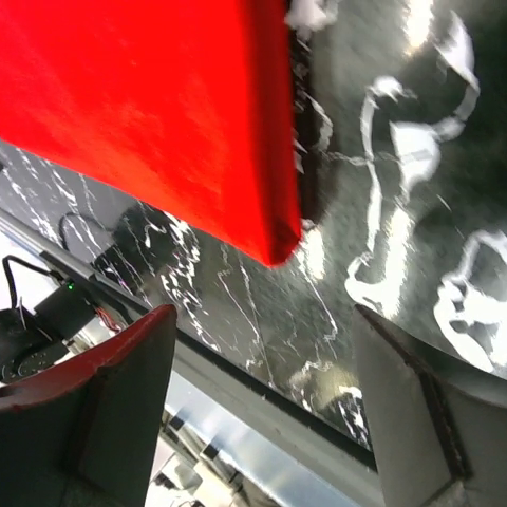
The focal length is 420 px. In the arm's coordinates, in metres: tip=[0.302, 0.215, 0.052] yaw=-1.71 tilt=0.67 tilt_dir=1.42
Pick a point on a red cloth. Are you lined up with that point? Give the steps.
Red cloth: at (158, 97)
Going straight down, the gripper lands at: (328, 240)
Error right in the picture ≈ -0.066 m
Error up in the picture ≈ 0.051 m
Picture right, in the arm's axes = (cos(yaw), sin(yaw)) = (cos(-1.71), sin(-1.71)) = (-0.139, -0.990)
Picture up, in the arm's axes = (-sin(yaw), cos(yaw)) = (0.990, -0.139)
Move = error right × picture right + error up × picture up = -0.066 × (-0.139, -0.990) + 0.051 × (0.990, -0.139) = (0.060, 0.058) m
New position = tip + move = (0.302, 0.215) + (0.060, 0.058) = (0.362, 0.273) m
Length of the move = √(0.060² + 0.058²) = 0.083 m
Lined up (within 0.02 m)? 0.083 ≥ 0.02, so no
